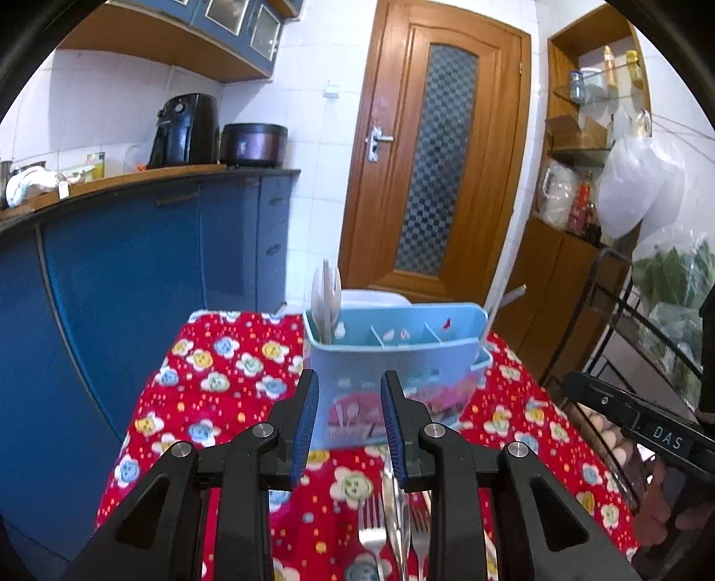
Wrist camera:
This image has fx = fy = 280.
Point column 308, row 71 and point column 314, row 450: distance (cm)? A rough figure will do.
about 158 centimetres

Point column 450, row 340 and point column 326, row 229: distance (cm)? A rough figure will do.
about 124 centimetres

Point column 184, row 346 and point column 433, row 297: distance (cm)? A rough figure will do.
about 135 centimetres

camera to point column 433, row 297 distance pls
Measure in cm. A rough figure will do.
about 150 centimetres

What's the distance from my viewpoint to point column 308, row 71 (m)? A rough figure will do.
about 1.03 metres

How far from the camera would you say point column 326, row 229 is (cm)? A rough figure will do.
about 143 centimetres

